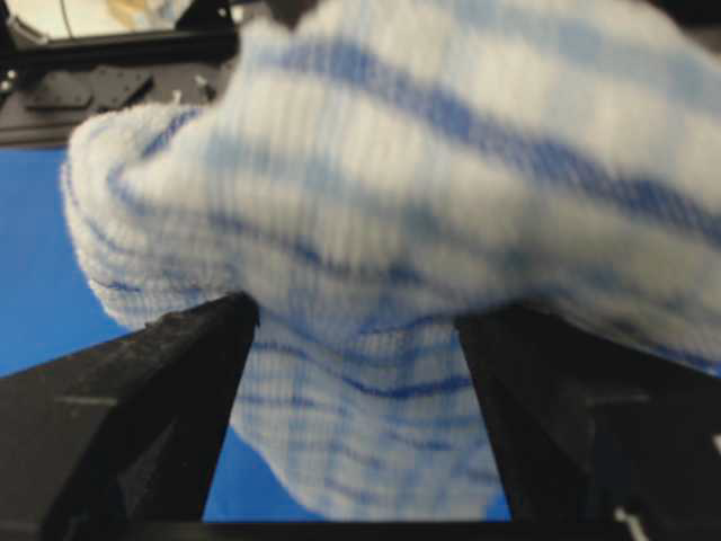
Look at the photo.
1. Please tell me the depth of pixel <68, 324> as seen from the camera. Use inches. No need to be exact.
20 in.
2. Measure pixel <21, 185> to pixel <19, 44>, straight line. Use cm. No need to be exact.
21 cm.
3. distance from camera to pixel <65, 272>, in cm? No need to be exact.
54 cm.
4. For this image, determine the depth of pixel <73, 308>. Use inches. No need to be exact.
20 in.
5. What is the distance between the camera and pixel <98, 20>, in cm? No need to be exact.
90 cm.
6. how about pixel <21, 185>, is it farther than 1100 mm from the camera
No.
